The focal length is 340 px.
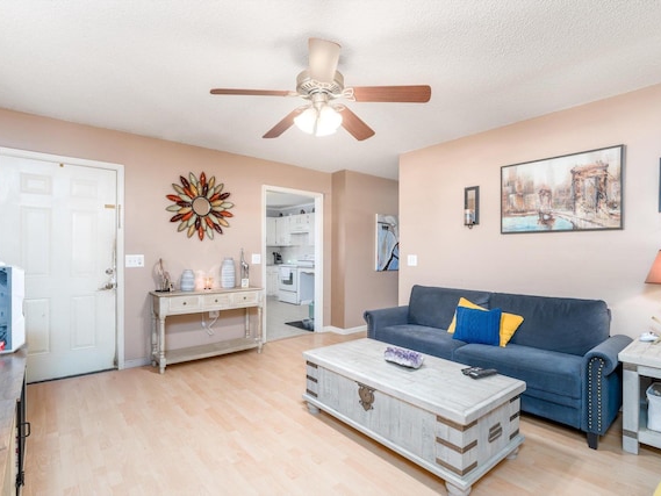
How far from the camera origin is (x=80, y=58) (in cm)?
212

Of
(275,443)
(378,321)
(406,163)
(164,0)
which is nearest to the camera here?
(164,0)

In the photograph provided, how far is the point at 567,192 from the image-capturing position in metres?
2.95

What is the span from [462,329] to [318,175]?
3.06m

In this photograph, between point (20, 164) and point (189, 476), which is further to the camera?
point (20, 164)

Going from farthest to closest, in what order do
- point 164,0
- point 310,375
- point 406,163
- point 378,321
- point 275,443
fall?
point 406,163, point 378,321, point 310,375, point 275,443, point 164,0

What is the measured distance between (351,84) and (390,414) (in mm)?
2249

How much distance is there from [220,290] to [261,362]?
36.2 inches

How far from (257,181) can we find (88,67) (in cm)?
228

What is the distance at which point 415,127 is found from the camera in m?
3.34

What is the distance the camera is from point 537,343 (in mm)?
2760

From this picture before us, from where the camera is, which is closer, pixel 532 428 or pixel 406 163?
pixel 532 428

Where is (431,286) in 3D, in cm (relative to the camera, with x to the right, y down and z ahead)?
(115, 44, 390)

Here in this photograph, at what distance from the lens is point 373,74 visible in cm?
236

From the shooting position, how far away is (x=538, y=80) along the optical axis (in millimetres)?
2471

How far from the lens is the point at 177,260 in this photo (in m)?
3.74

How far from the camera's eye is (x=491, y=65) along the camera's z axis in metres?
2.25

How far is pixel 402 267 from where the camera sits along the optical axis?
4.26 metres

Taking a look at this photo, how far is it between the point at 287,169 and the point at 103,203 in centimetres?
226

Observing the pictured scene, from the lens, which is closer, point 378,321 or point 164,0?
point 164,0

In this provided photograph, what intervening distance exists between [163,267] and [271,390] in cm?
180

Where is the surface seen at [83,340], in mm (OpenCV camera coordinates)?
(-2403, 903, 3198)

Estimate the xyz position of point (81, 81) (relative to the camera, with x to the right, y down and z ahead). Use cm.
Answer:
(-181, -121, 240)
